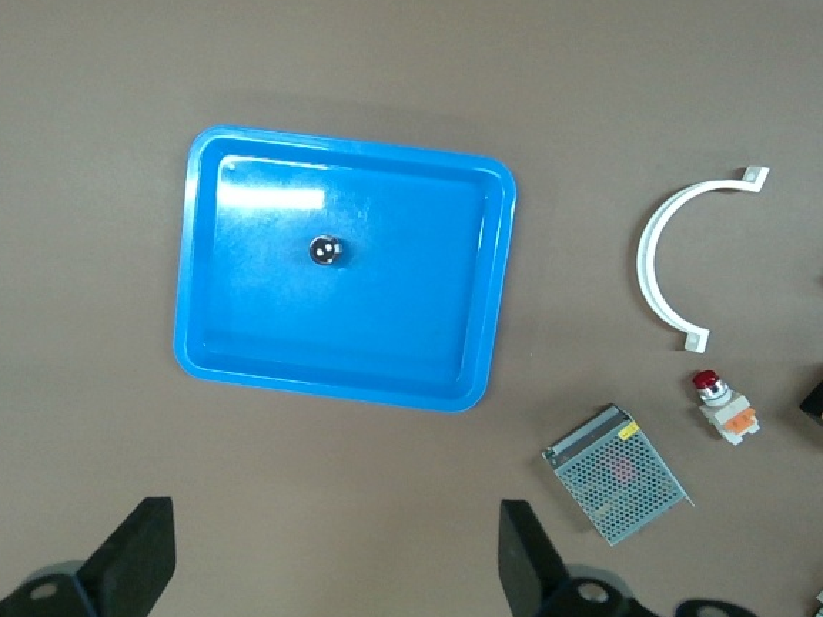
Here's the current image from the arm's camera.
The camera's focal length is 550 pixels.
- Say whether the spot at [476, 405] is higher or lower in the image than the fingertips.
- Higher
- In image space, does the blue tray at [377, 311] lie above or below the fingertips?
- Above
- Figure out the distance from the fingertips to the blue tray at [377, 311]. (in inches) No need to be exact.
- Roughly 18 inches
